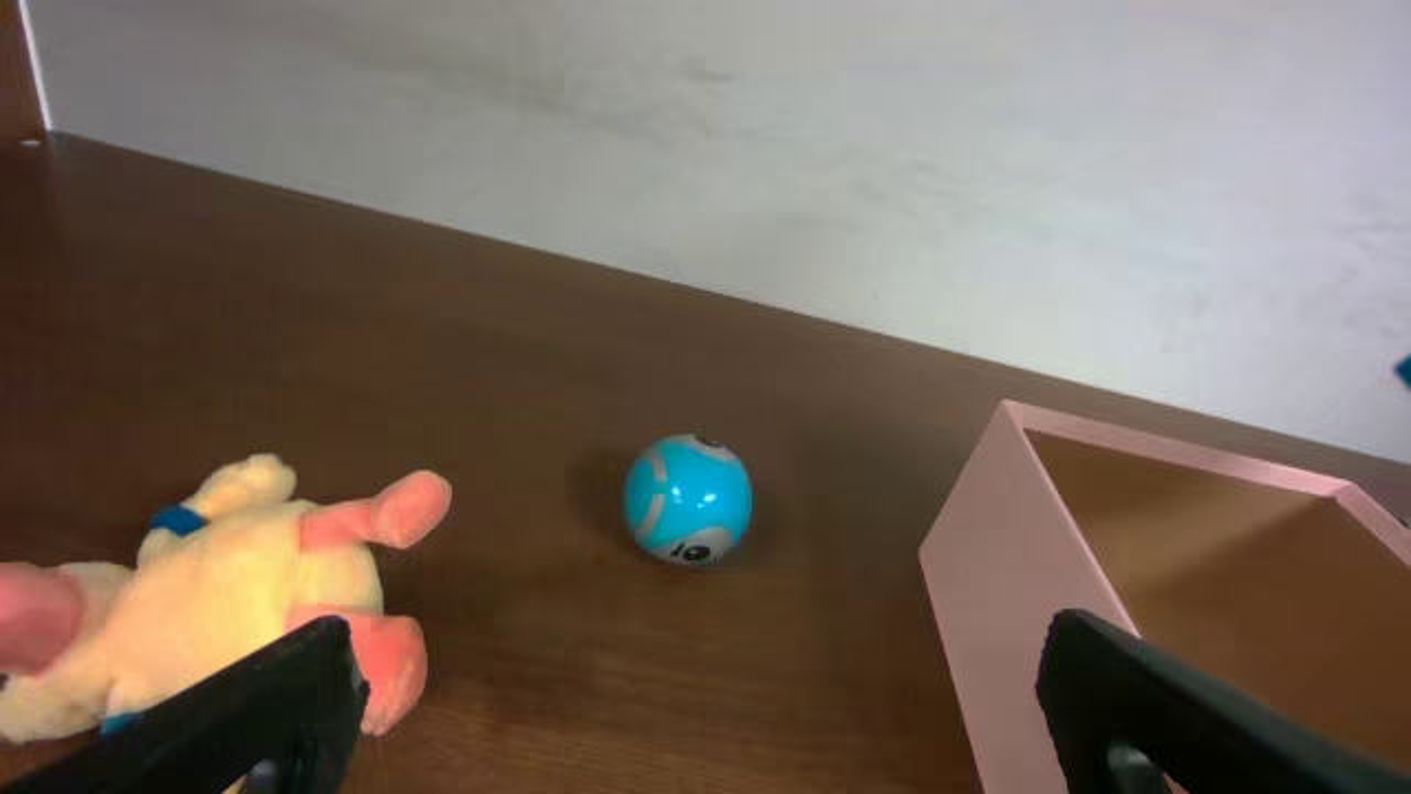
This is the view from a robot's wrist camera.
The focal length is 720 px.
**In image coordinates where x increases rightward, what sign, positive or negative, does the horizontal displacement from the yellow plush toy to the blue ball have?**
positive

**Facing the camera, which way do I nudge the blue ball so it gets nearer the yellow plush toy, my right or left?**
right

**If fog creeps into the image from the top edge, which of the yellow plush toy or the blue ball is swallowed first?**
the blue ball

